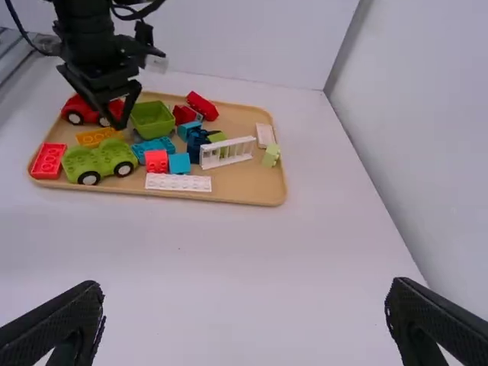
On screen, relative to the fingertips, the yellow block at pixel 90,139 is higher.
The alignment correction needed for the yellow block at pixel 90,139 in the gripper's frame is 23.8cm left and 6.0cm down.
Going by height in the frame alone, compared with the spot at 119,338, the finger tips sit higher.
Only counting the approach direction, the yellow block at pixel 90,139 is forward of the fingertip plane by 36.7cm.
